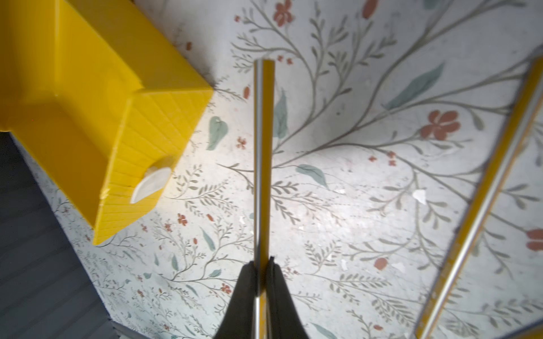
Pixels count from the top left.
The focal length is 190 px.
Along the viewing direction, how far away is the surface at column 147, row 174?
It's roughly 6.5 inches from the lens.
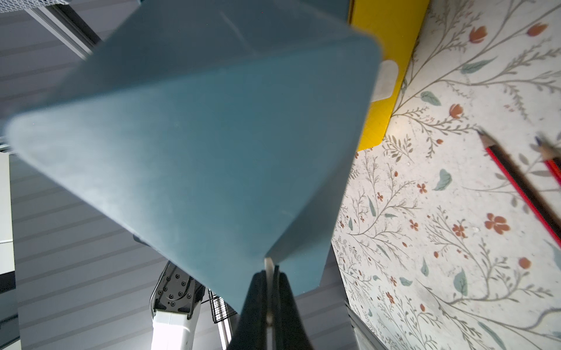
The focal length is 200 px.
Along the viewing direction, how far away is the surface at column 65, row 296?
It's roughly 22.7 inches from the lens.
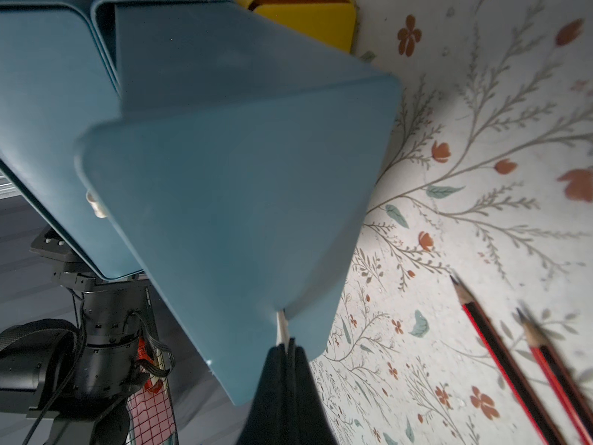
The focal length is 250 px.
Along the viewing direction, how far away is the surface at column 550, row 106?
It's roughly 3.6 inches from the lens.
